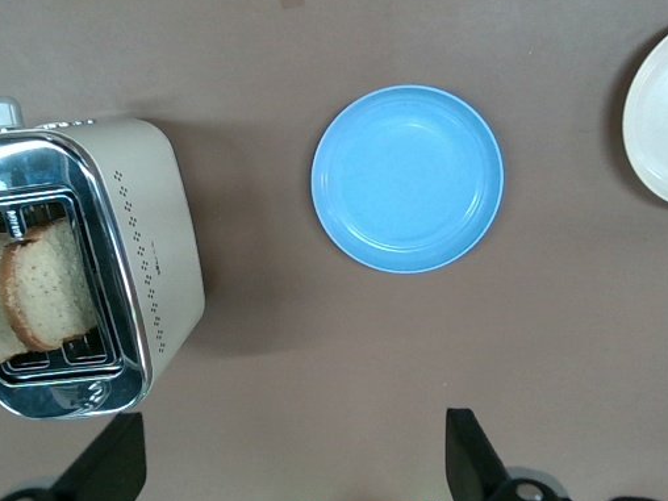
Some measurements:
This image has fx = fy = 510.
(1) The toaster is the destination. Which way should the blue plate seen at (408, 179) be pushed: left or right?
[1] right [2] left
Solution: [2]
(2) Vertically in the frame, which direction is the toaster from the blue plate seen at (408, 179): down or up?
[1] down [2] up
Solution: [1]
